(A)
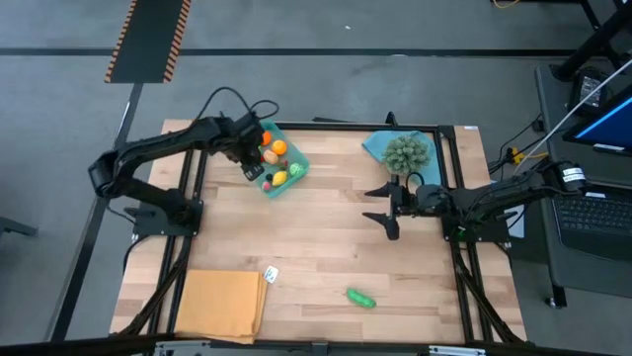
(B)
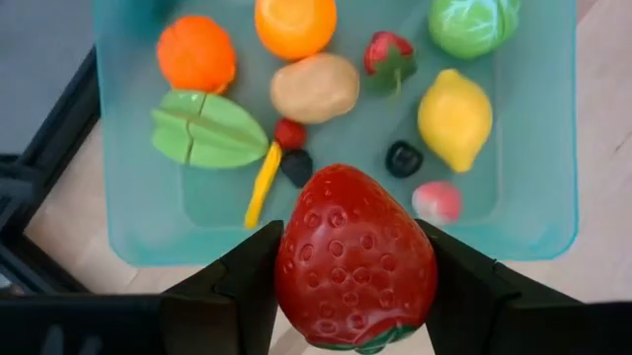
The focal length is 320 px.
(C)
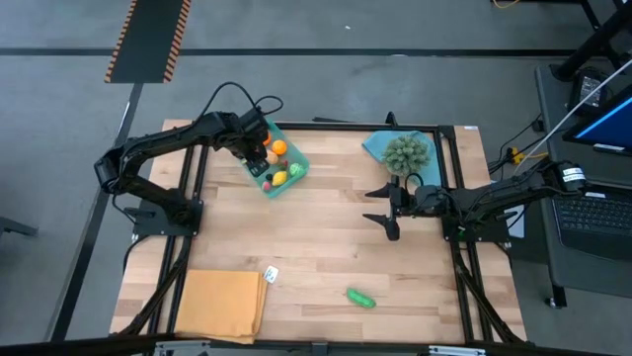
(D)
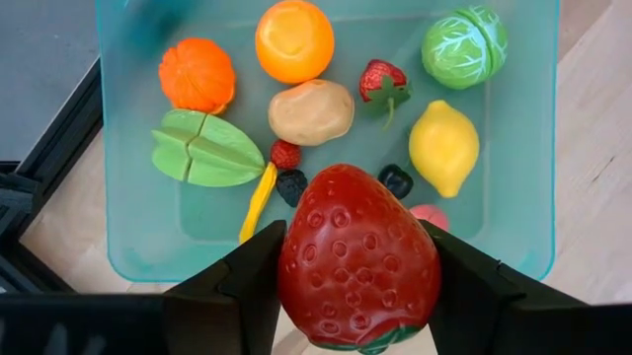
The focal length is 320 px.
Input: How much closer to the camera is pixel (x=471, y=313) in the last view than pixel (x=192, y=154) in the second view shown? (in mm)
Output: 138
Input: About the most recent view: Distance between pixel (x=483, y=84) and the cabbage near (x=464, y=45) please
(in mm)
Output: 51
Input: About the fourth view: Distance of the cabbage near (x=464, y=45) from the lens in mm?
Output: 191
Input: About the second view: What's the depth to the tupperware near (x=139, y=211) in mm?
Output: 208
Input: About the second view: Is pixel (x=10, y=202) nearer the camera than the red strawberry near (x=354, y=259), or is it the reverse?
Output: red strawberry near (x=354, y=259)
